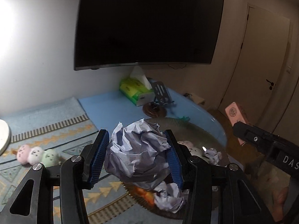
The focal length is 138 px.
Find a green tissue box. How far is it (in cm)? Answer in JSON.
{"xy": [133, 88], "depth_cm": 52.8}
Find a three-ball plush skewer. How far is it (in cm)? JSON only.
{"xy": [35, 155], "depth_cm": 22.2}
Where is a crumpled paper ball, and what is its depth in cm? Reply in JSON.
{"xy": [136, 154], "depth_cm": 9.6}
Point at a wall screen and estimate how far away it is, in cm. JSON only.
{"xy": [147, 15], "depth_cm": 37.9}
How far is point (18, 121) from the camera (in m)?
0.313
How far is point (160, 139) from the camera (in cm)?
10.2
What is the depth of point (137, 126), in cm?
10.6
